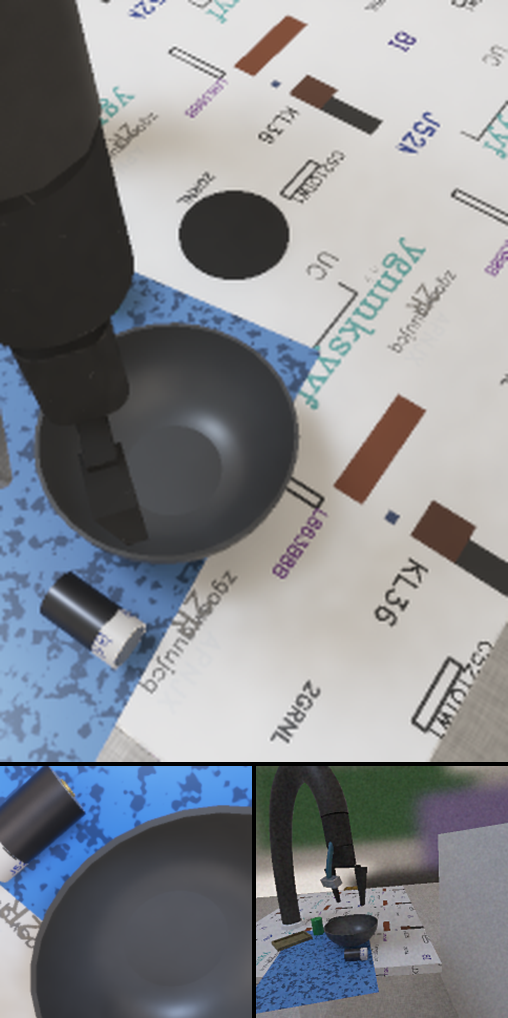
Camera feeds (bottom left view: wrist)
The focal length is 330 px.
the surface at <202, 893> distance from lens (cm) = 21.9
range to the battery at <24, 825> (cm) = 16.9
viewer distance to the surface at <0, 782> (cm) = 19.3
